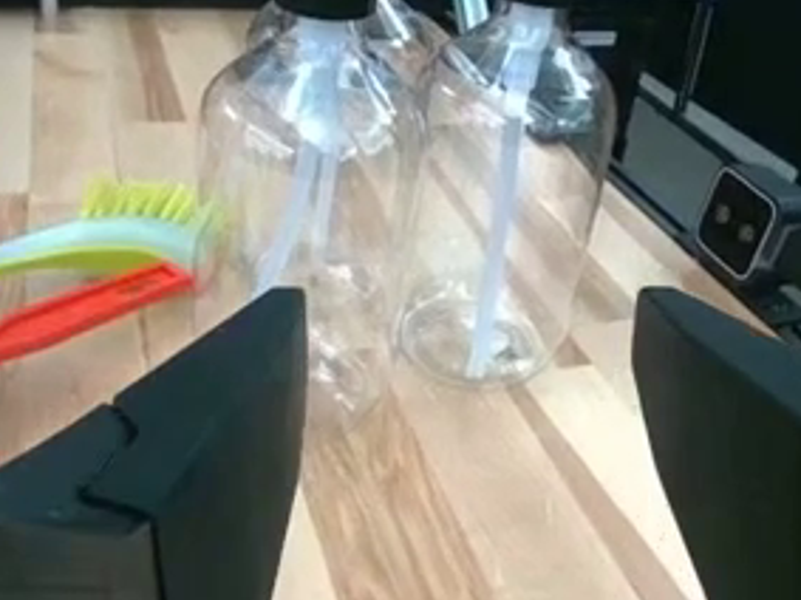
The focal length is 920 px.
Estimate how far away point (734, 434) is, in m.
0.082
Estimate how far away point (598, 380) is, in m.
0.378
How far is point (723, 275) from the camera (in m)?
0.448
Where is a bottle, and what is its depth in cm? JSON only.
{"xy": [516, 94], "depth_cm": 30.9}
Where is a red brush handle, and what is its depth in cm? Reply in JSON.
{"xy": [43, 324], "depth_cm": 33.5}
